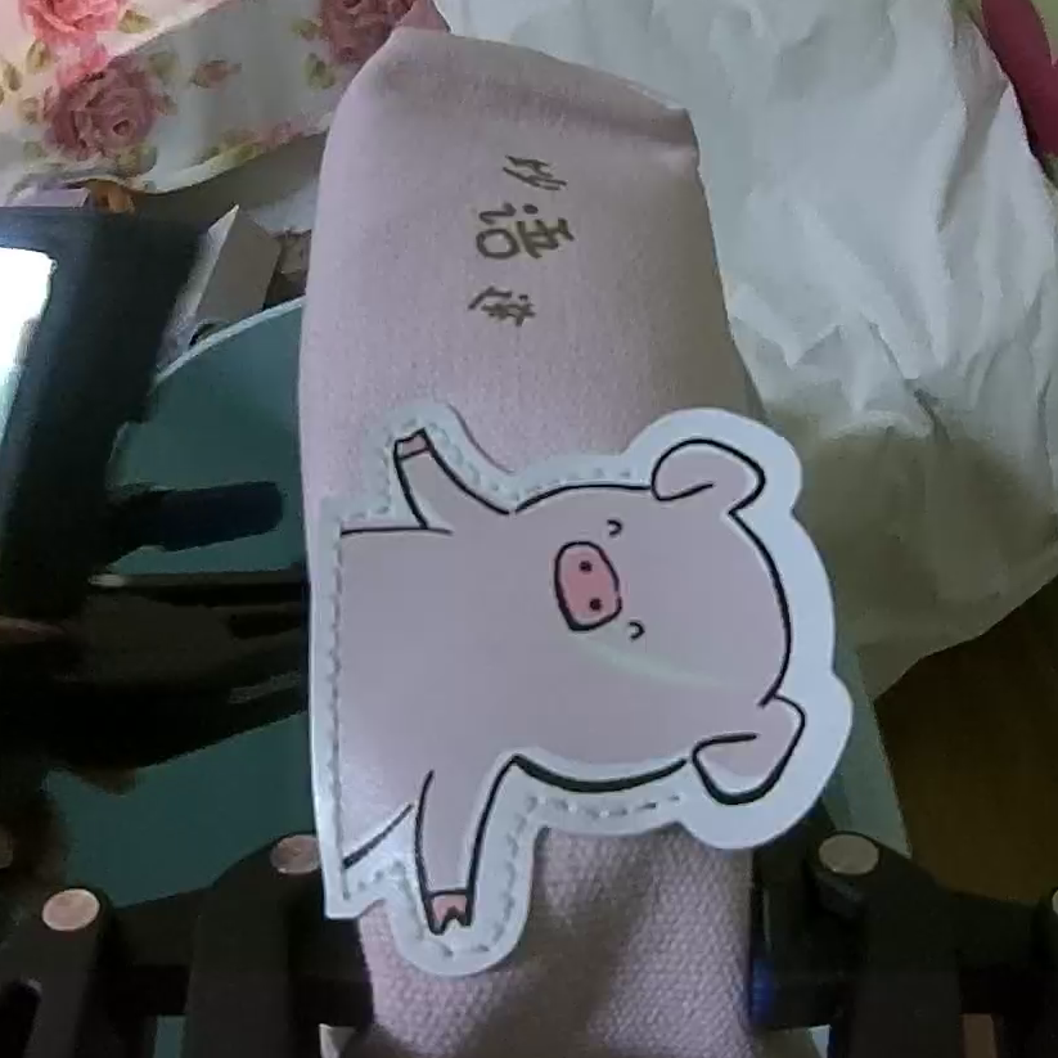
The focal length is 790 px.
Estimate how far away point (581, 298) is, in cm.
11.5
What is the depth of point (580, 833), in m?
0.073
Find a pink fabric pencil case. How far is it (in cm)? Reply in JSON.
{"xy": [513, 274], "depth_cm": 11.4}
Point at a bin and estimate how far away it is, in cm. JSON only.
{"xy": [230, 377], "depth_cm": 32.8}
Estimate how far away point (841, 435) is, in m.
0.577
